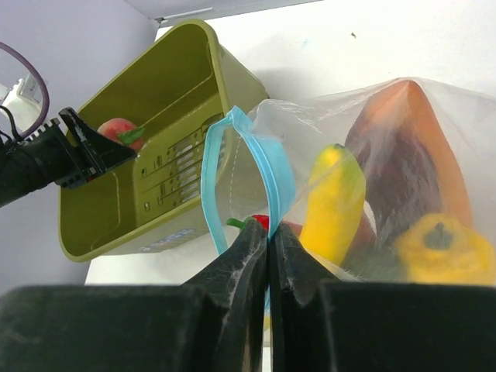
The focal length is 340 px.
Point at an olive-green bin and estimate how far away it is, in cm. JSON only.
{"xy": [142, 187], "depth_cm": 67.2}
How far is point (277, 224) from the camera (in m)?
0.126
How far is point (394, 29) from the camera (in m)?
0.476
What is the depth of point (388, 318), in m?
0.032
